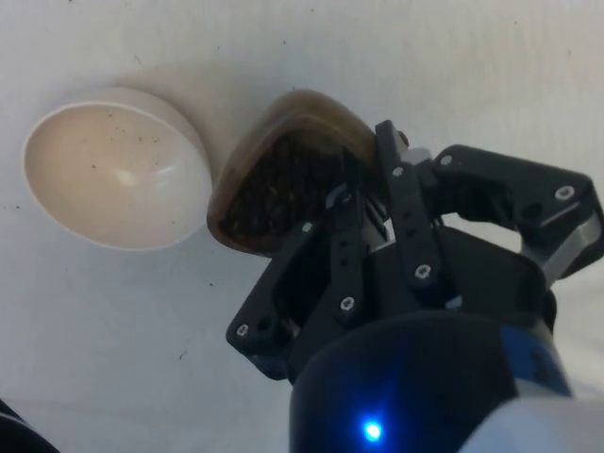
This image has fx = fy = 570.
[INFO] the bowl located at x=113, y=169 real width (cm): 11.7
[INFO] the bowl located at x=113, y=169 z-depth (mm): 420
